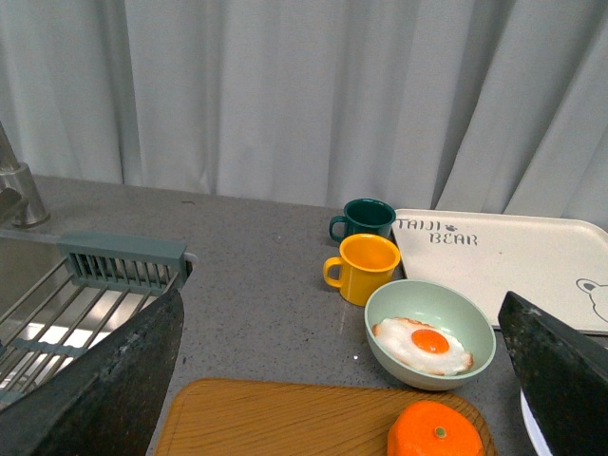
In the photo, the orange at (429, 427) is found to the right of the gripper.
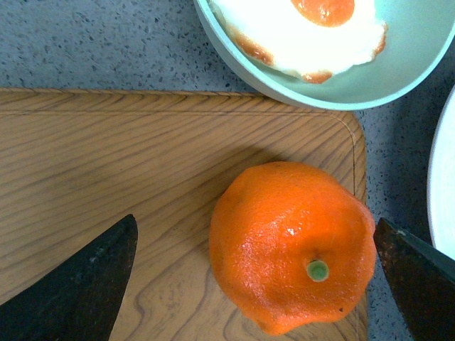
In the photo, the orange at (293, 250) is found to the right of the gripper.
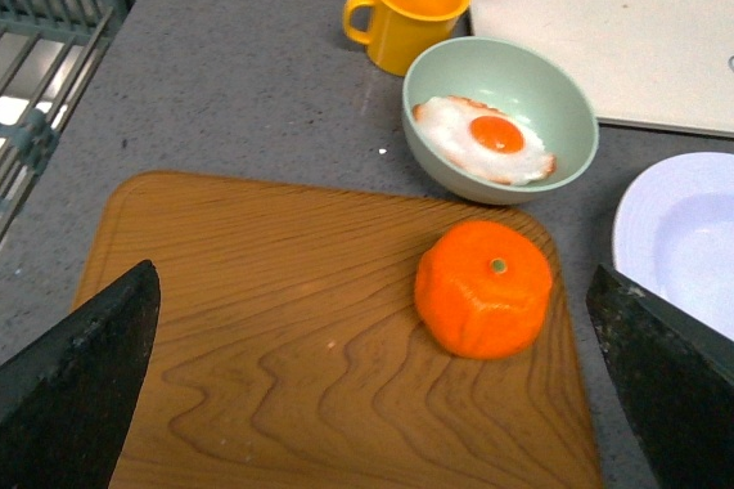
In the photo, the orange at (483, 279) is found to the right of the gripper.
